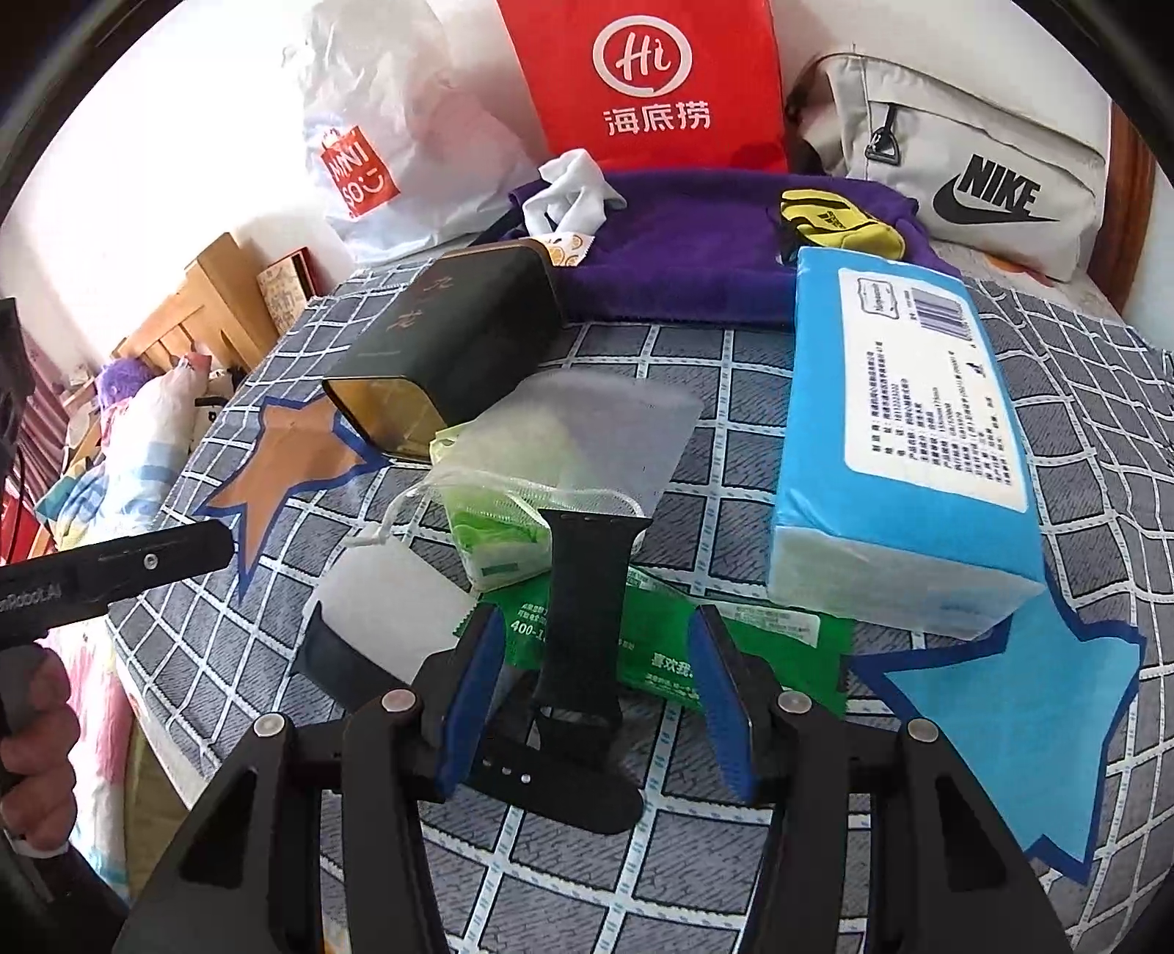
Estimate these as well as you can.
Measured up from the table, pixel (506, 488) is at 4.3 centimetres.
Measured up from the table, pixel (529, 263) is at 5.2 centimetres.
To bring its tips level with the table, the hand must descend 2.7 centimetres.
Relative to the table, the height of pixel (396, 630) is 3.3 centimetres.
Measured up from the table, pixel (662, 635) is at 1.7 centimetres.
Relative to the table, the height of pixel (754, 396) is 0.0 centimetres.
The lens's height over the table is 15.2 centimetres.
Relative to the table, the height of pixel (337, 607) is 3.6 centimetres.
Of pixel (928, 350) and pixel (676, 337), pixel (928, 350) is higher.
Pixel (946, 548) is 5.5 centimetres above the table.
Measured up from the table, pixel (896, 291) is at 5.9 centimetres.
